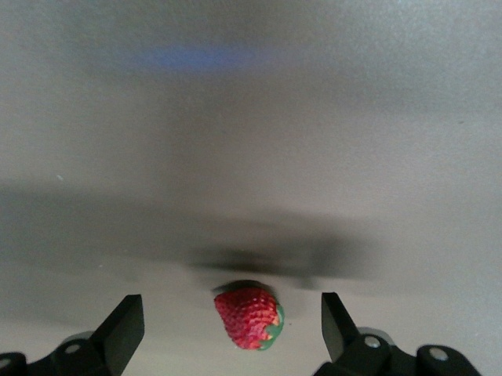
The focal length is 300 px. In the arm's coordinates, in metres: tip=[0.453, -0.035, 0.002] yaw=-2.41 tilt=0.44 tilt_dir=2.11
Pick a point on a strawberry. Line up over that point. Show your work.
Strawberry: pixel (249, 311)
Where the gripper would land: (232, 299)
Offset right in the picture ≈ 0.009 m
Offset up in the picture ≈ -0.002 m
Picture right, in the arm's axes = (cos(yaw), sin(yaw)) = (cos(-2.41), sin(-2.41)) = (-0.744, -0.668)
Picture up, in the arm's axes = (-sin(yaw), cos(yaw)) = (0.668, -0.744)
Move = offset right × picture right + offset up × picture up = 0.009 × (-0.744, -0.668) + (-0.002) × (0.668, -0.744) = (-0.008, -0.005) m
New position = tip + move = (0.453, -0.035) + (-0.008, -0.005) = (0.445, -0.040) m
Length of the move = √((-0.008)² + (-0.005)²) = 0.009 m
Lined up already (within 0.02 m)? 0.009 < 0.02, so yes
